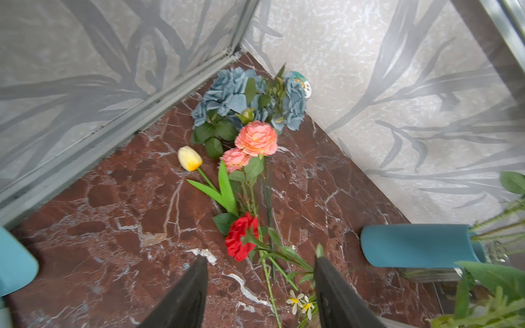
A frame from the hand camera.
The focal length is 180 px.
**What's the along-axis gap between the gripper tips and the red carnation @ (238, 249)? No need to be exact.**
5 inches more.

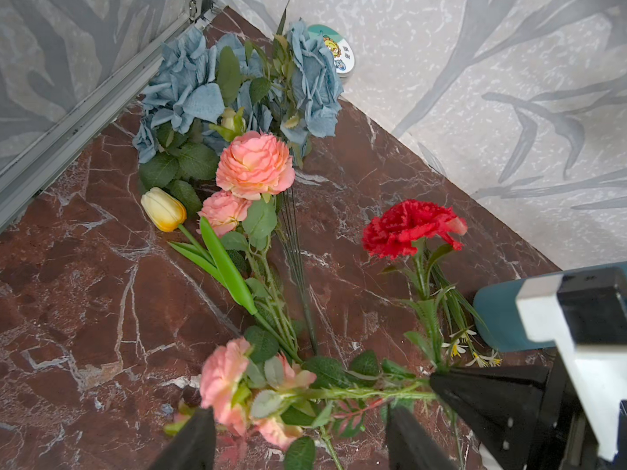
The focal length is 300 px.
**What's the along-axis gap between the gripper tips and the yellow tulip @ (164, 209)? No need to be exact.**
9 inches more.

